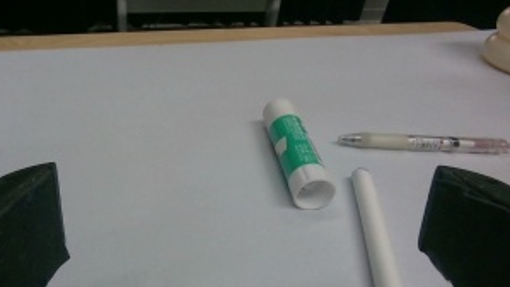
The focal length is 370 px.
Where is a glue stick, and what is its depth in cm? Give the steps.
Location: (307, 176)
Edges: (278, 161), (313, 147)
Size in the image = √((313 − 278)² + (161 − 147)²) = 38 px
True size ≈ 2.4 cm
Distance from the camera = focal length × true size / size in the image = 370 × 2.4 / 38 = 23.4 cm
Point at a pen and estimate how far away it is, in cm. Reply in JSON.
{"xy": [364, 140], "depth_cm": 28.1}
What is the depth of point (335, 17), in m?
2.564
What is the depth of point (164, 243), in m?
0.197
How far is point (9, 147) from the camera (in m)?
0.245
